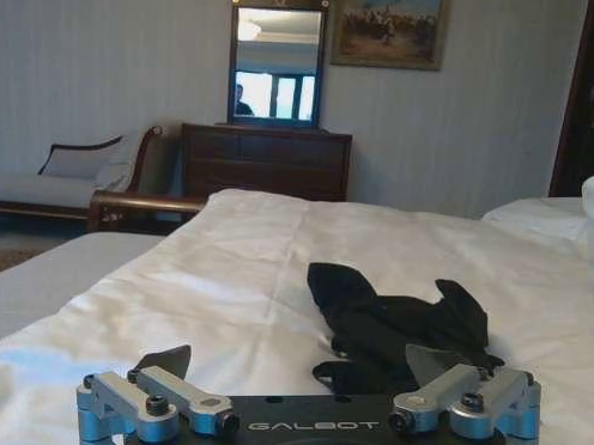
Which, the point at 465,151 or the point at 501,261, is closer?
the point at 501,261

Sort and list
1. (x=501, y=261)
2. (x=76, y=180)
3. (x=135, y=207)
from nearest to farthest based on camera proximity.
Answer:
(x=501, y=261)
(x=135, y=207)
(x=76, y=180)

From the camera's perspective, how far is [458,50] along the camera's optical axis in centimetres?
354.0

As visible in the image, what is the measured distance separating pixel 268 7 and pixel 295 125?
0.86 meters

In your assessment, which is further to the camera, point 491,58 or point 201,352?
point 491,58

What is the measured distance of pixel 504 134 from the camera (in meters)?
3.63

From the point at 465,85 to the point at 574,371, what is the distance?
11.047 feet

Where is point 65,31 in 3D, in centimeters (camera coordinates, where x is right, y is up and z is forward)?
(-178.1, 146.8, 359.6)

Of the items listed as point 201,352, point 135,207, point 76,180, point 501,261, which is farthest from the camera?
point 76,180

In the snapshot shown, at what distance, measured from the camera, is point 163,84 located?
3.64m

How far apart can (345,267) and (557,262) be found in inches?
25.06

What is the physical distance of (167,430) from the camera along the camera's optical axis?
0.12m

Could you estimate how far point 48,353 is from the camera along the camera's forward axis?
0.47 m

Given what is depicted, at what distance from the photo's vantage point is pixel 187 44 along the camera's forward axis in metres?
3.58

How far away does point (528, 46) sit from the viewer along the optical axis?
3518mm

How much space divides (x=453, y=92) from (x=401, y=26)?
610mm

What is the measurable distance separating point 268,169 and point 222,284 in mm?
2590

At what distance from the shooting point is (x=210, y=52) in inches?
141.32

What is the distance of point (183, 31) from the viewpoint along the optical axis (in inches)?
140.51

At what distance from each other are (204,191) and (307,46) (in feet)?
4.34

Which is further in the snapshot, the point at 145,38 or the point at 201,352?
the point at 145,38

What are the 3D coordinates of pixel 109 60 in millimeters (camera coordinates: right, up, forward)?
(-1445, 1251, 3623)

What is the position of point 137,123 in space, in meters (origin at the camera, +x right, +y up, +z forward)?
(-1.262, 0.778, 3.703)
